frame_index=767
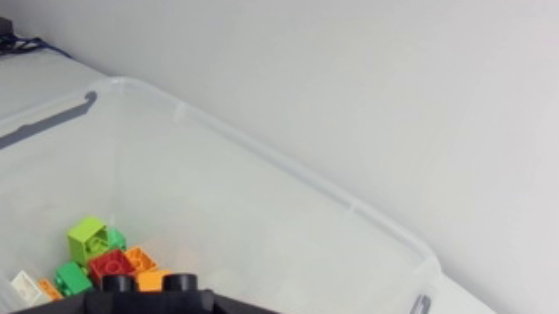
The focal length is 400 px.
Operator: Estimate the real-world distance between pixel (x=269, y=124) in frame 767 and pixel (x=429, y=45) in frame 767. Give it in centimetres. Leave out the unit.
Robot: 25.6
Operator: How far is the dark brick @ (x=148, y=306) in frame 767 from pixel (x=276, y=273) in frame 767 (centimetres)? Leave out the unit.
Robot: 19.5
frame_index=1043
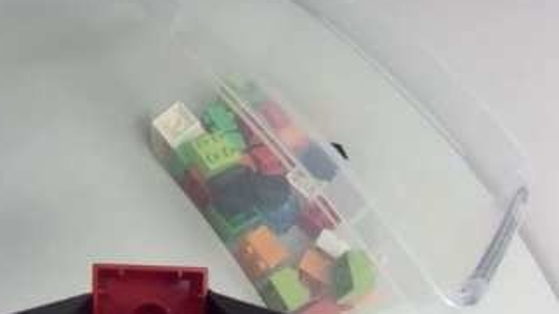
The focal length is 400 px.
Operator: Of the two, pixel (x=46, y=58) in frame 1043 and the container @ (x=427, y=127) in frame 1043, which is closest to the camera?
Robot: container @ (x=427, y=127) in frame 1043
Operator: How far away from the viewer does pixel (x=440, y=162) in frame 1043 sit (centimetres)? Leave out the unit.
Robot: 31.3
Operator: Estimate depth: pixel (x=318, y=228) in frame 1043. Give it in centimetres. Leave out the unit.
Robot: 21.3
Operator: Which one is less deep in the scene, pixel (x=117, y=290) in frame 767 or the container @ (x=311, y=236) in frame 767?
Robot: pixel (x=117, y=290) in frame 767
